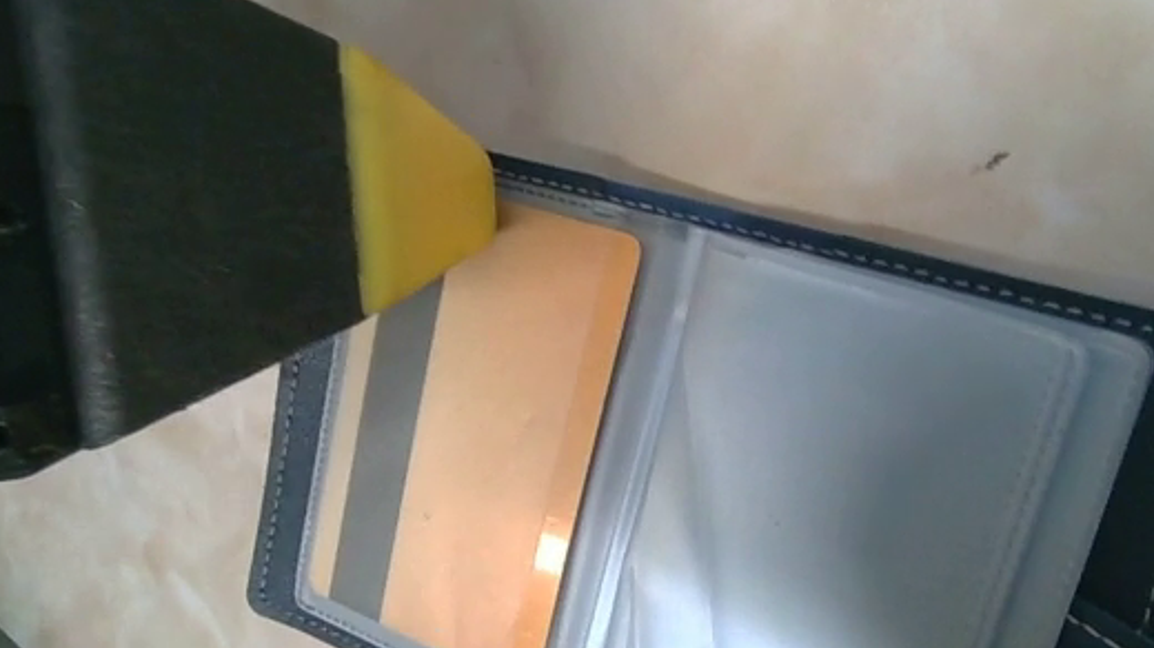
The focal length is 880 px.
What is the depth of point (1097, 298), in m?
0.117
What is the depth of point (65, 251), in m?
0.095
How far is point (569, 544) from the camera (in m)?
0.153
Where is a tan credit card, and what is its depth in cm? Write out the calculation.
Location: (473, 396)
Edge pixels: (410, 636), (516, 205)
Size in pixels = √((516 − 410)² + (636 − 205)²) = 444 px
Real size ≈ 8.4 cm
Distance = focal length × real size ÷ size in pixels = 880 × 8.4 ÷ 444 = 16.6 cm
